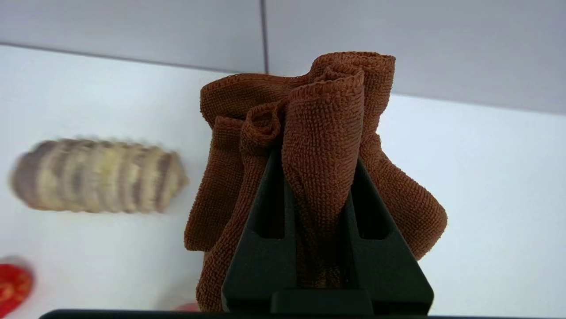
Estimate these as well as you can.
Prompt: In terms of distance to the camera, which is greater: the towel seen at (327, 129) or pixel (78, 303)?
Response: Pixel (78, 303)

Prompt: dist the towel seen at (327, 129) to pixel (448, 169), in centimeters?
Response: Approximately 29.8 centimeters

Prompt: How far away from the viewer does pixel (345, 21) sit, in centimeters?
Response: Approximately 23.6 centimeters

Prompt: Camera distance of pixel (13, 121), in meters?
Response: Approximately 0.323 meters

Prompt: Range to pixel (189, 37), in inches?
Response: Approximately 11.3 inches

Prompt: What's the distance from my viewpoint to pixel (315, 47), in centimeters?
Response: Approximately 27.3 centimeters

